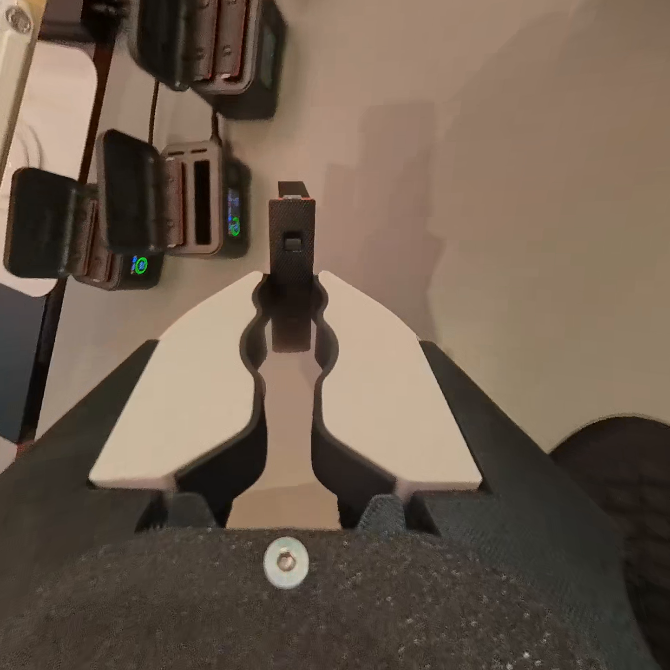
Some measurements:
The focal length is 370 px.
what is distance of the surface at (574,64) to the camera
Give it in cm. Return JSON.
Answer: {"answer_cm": 23.0}
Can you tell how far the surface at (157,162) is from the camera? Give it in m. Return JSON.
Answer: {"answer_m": 0.235}
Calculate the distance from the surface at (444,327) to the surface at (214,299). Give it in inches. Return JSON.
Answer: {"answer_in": 7.7}
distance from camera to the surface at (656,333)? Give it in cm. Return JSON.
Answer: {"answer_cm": 24.7}
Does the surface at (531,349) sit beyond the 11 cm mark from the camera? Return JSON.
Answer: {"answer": true}
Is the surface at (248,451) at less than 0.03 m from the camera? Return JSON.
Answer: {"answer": false}
